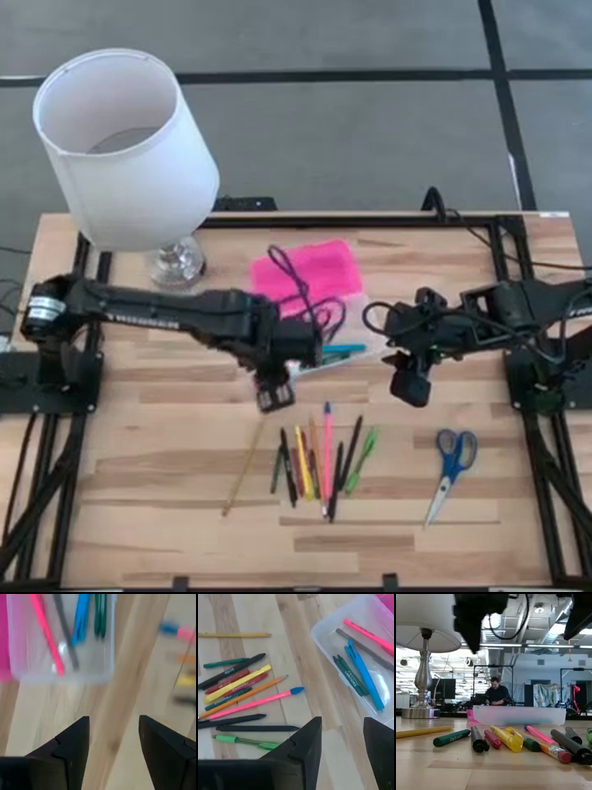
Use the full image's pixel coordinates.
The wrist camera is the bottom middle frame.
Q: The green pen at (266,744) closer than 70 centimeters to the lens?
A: yes
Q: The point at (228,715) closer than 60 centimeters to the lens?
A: yes
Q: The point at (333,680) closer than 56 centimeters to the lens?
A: yes
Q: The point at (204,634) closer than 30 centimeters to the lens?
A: no
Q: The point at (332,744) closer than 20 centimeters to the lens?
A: no
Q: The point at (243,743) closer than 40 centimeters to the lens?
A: yes
